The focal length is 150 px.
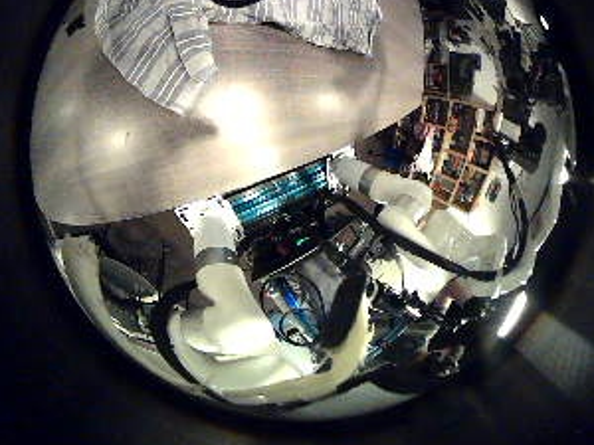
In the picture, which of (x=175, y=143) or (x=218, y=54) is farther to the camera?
(x=175, y=143)

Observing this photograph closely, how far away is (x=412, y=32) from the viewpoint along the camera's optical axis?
0.475 feet

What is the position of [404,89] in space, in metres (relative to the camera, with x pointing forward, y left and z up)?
(0.328, -0.436, 0.452)

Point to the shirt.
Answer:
(173, 40)

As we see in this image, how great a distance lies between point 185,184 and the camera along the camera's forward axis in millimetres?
225

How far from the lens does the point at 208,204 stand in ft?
1.148

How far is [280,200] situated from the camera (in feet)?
1.559

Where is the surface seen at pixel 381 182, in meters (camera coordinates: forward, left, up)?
(0.366, -0.228, 0.089)

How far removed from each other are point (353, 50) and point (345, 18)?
0.272ft

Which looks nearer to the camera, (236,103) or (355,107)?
(236,103)

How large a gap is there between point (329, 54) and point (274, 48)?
0.128m

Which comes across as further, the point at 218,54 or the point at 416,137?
the point at 416,137

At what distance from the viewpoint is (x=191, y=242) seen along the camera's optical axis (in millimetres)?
1262

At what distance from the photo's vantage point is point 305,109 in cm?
23.1

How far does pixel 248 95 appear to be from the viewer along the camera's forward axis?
0.559ft

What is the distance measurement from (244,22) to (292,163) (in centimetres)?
28.3

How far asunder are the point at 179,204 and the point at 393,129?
2580 millimetres

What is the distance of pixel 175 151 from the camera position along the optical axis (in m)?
0.180
